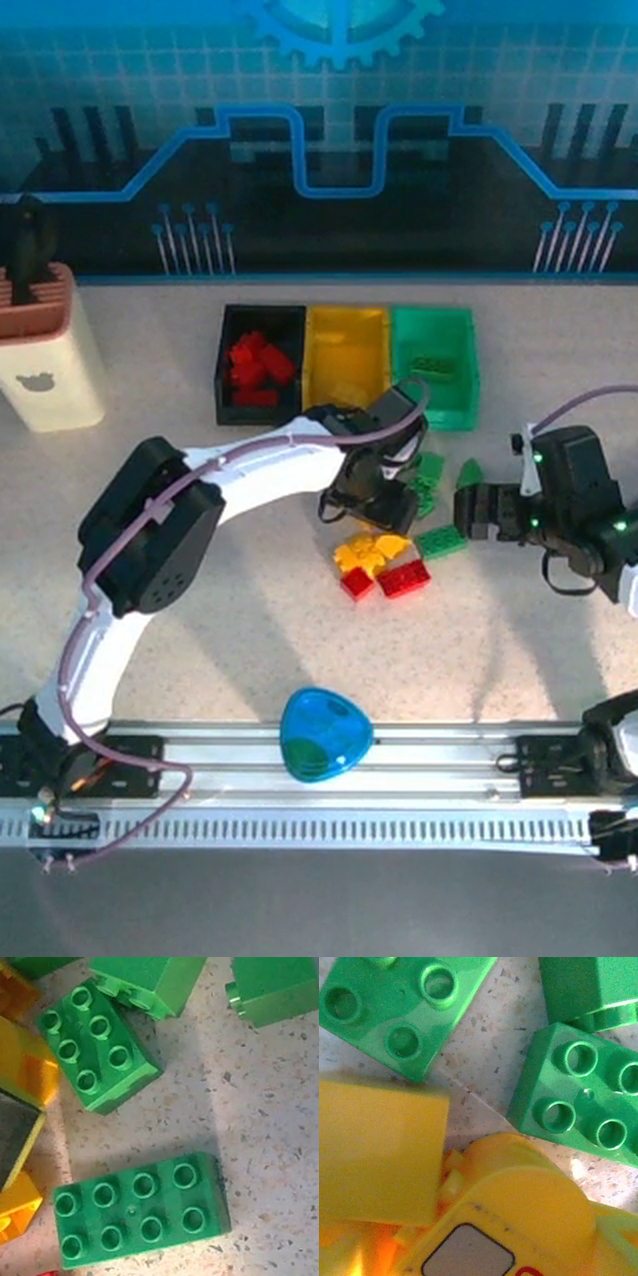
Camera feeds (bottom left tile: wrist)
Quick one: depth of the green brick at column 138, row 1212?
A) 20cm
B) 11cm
A
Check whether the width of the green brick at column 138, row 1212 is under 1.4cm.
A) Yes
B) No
B
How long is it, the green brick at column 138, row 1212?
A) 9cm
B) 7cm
B
